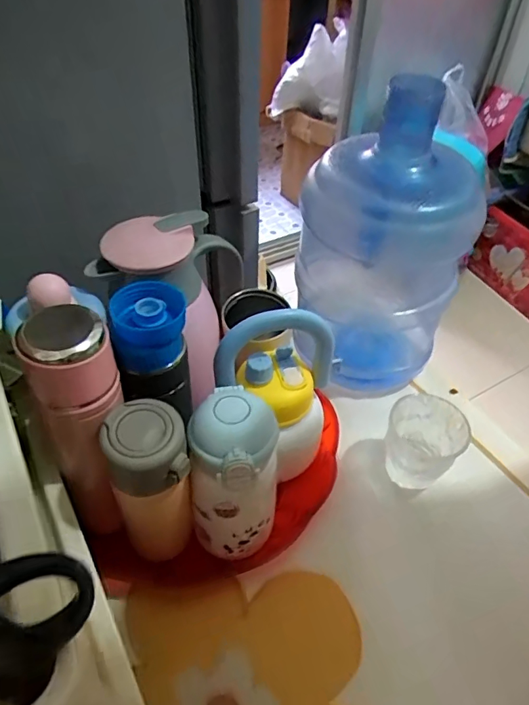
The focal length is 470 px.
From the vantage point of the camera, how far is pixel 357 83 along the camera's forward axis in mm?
1202

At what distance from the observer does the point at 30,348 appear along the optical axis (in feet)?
1.027

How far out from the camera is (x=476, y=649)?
42.1 cm

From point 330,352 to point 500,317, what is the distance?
1.061 m

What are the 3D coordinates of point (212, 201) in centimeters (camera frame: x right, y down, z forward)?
(-6.2, -18.2, 57.2)

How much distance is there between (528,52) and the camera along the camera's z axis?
4.493 feet

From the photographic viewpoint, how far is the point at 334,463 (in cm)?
54.2

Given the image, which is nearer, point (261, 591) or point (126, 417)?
point (126, 417)

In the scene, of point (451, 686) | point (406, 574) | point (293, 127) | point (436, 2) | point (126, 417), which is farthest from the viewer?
point (293, 127)

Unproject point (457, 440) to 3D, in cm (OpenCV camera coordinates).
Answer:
(20.6, 9.3, 50.4)

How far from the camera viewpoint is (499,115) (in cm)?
142.9

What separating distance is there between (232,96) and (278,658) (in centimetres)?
55.3

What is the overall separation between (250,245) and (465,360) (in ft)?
2.943

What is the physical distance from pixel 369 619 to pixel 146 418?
29.6 centimetres

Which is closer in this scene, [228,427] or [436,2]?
[228,427]

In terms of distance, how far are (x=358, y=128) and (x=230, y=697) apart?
1.285m

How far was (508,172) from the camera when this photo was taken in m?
1.397

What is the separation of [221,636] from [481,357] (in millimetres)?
1089

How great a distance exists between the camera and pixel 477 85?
1.384 meters

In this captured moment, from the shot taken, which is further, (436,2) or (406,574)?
(436,2)

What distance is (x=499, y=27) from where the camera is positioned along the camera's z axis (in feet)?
4.314

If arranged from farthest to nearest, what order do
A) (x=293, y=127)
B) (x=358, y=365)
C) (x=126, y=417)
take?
(x=293, y=127), (x=358, y=365), (x=126, y=417)

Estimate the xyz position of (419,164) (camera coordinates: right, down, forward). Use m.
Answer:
(0.154, -0.186, 0.468)
